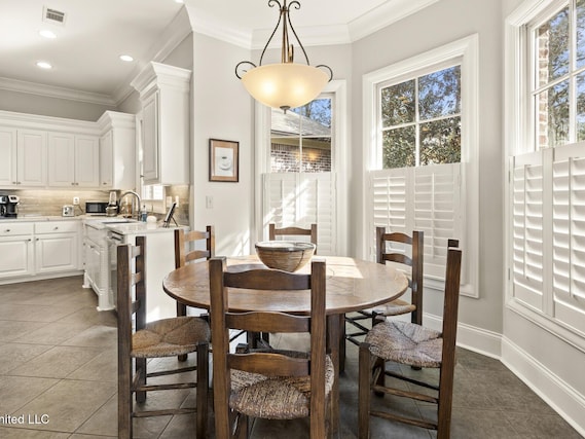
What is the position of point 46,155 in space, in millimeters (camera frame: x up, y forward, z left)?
(978, 5273, 3770)

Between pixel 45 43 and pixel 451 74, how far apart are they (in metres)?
4.55

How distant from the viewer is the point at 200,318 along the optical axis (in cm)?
210

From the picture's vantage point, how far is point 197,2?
10.7ft

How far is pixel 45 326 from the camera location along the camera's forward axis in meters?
3.24

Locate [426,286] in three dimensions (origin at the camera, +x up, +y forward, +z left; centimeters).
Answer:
(-60, 312, -119)

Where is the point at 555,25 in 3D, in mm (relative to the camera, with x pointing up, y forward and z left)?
(1242, 2242, -1681)

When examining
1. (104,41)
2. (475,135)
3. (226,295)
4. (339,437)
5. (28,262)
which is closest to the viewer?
(226,295)

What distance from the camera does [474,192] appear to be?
276 cm

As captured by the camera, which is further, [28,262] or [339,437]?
[28,262]

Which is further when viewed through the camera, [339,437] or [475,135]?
[475,135]

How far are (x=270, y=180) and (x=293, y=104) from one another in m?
1.70

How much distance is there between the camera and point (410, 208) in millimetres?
3138

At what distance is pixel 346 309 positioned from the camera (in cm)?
138

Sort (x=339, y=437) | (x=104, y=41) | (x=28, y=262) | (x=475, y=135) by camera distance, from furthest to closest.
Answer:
(x=28, y=262)
(x=104, y=41)
(x=475, y=135)
(x=339, y=437)

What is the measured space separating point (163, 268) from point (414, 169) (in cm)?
253

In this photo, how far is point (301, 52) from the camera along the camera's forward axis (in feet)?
12.3

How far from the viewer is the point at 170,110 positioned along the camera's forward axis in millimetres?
3493

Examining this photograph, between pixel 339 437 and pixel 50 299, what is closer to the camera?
pixel 339 437

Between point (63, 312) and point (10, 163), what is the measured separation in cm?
278

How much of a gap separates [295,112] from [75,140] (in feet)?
12.7

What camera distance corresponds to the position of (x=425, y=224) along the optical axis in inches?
120

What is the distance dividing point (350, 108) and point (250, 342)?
260cm
